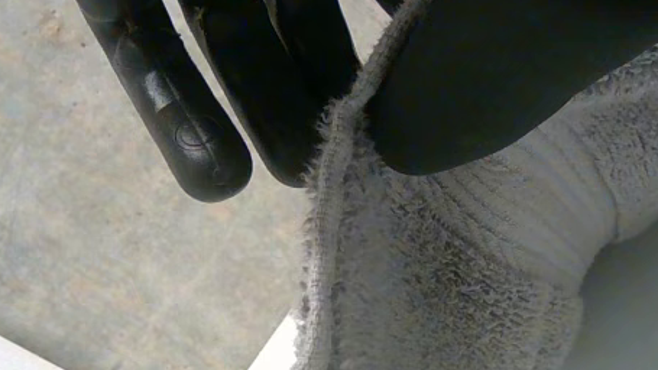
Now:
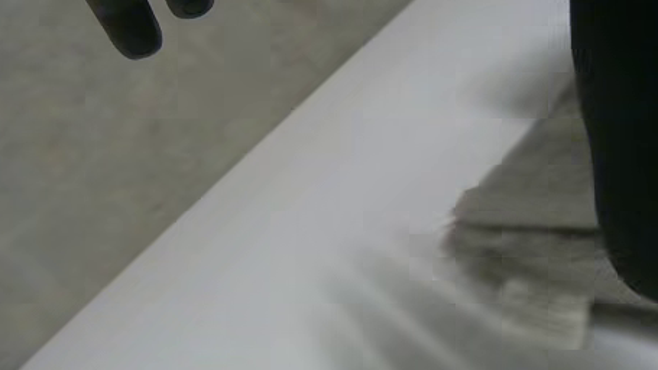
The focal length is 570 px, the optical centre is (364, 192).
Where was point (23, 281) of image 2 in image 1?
[211, 325]
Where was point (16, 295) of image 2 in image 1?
[207, 340]
